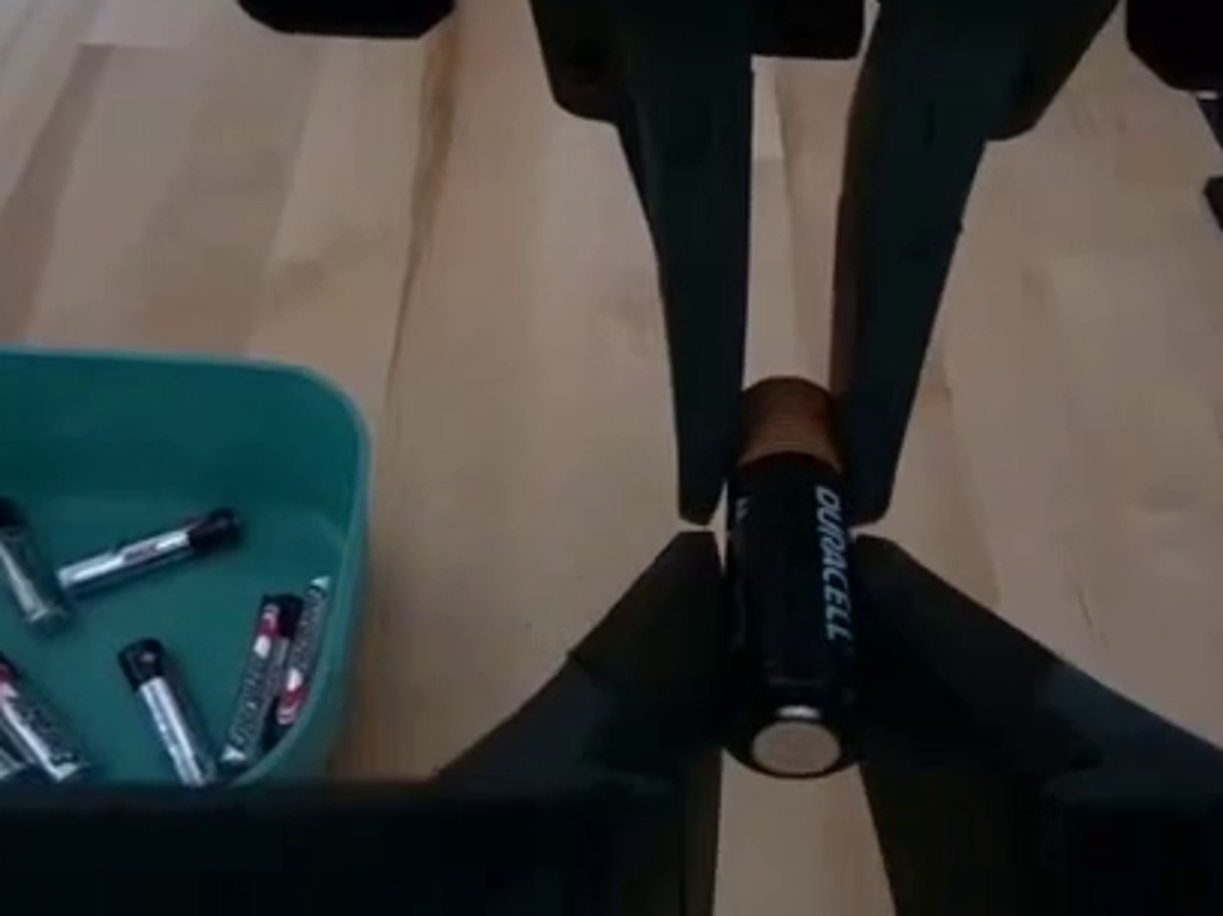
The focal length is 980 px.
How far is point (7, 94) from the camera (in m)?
0.357
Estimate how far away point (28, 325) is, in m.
0.302
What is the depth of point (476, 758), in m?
0.061
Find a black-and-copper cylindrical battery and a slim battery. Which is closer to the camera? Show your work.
Black-and-copper cylindrical battery: at (788, 539), depth: about 9.8 cm
Slim battery: at (262, 680), depth: about 23.9 cm
Compare the depths: 9.8 < 23.9
Closer to the camera: black-and-copper cylindrical battery
